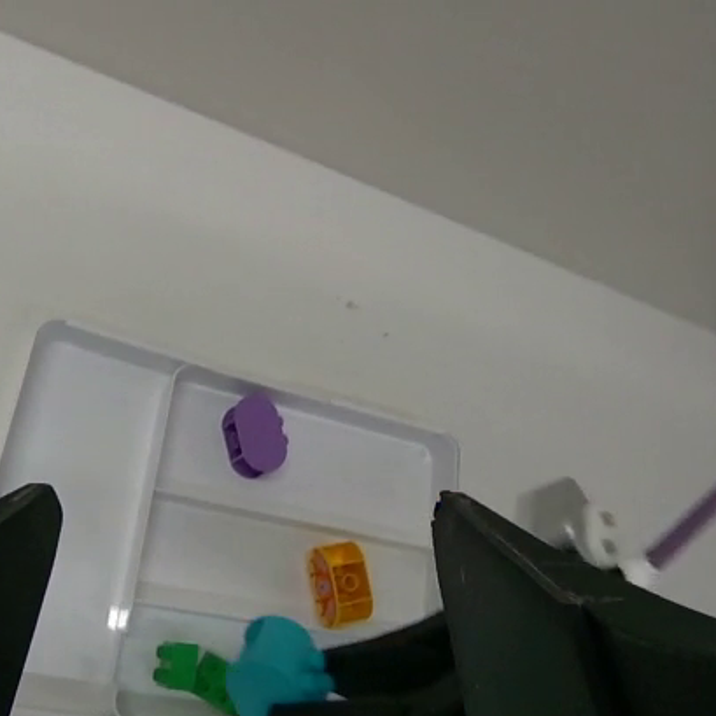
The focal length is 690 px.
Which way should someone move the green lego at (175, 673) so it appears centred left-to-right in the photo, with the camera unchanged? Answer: Right.
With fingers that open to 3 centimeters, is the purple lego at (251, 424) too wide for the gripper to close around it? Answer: Yes.
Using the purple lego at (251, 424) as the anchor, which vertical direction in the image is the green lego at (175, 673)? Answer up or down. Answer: Down.
